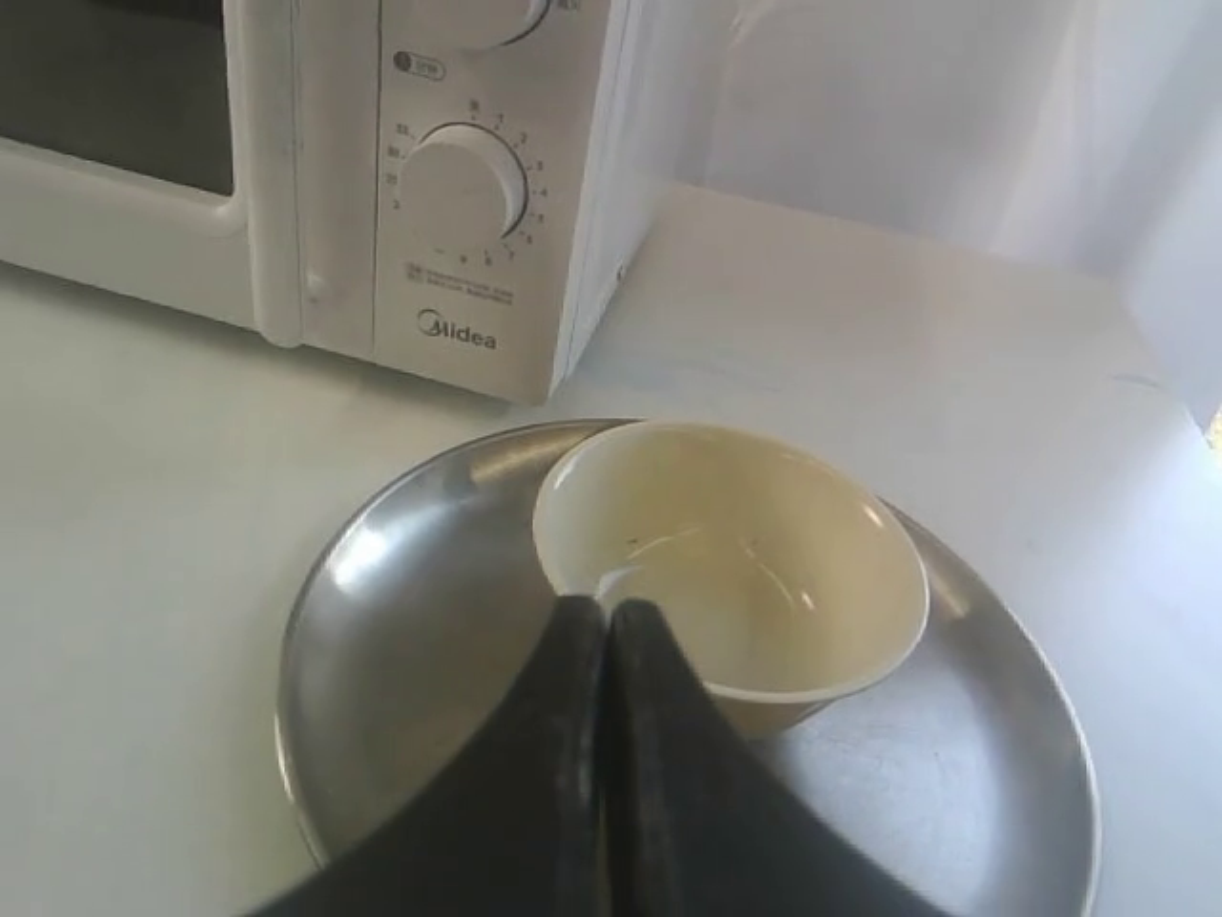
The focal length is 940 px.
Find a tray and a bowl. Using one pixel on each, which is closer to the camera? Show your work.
Tray: at (419, 650), depth ~ 32.0 cm
Bowl: at (747, 554), depth ~ 36.2 cm
Depths: 32.0 < 36.2
Closer to the camera: tray
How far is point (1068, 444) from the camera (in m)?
0.519
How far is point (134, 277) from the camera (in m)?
0.442
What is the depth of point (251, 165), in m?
0.358
